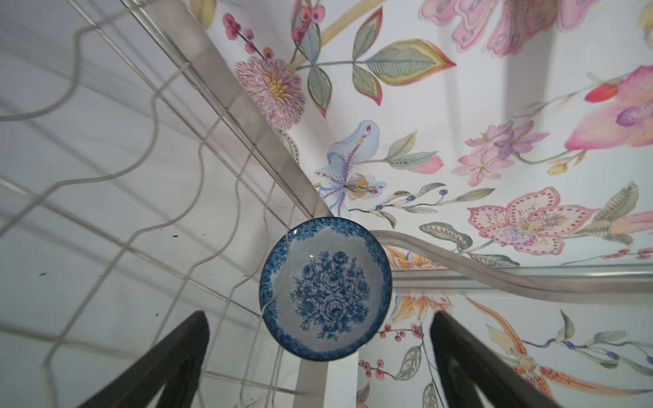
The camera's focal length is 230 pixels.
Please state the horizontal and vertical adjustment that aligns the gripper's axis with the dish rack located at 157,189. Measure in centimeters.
9.6 cm left, then 2.7 cm up

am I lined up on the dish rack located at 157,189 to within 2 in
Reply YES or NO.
NO

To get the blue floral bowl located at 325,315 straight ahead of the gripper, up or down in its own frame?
down

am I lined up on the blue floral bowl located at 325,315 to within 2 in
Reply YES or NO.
NO

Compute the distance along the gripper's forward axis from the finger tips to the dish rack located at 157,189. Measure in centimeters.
6.4 cm

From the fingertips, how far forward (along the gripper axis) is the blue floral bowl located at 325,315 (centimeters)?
8.7 cm

